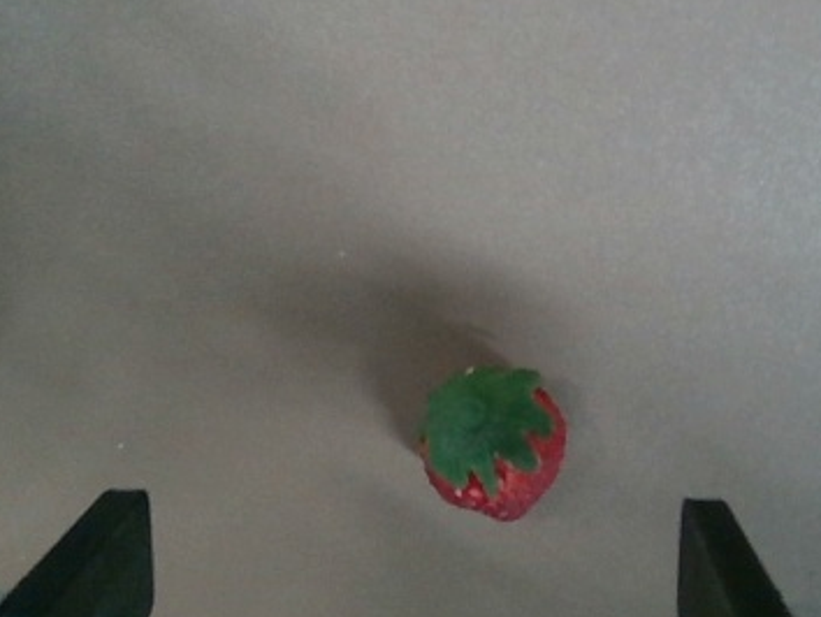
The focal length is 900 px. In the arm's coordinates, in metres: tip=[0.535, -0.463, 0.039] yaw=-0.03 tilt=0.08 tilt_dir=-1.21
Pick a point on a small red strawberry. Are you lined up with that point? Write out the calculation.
Small red strawberry: at (495, 432)
Where the gripper would land: (423, 449)
Gap right in the picture ~ 0.015 m
Gap up in the picture ~ 0.014 m
Picture right, in the arm's axes = (cos(yaw), sin(yaw)) = (cos(-0.03), sin(-0.03)) = (1.000, -0.030)
Picture up, in the arm's axes = (-sin(yaw), cos(yaw)) = (0.030, 1.000)
Move = gap right * picture right + gap up * picture up = 0.015 * (1.000, -0.030) + 0.014 * (0.030, 1.000) = (0.015, 0.014) m
Target = tip + move = (0.535, -0.463) + (0.015, 0.014) = (0.550, -0.449) m
Length of the move = sqrt(0.015**2 + 0.014**2) = 0.021 m
Lined up (within 0.02 m)? 0.021 >= 0.02, so no
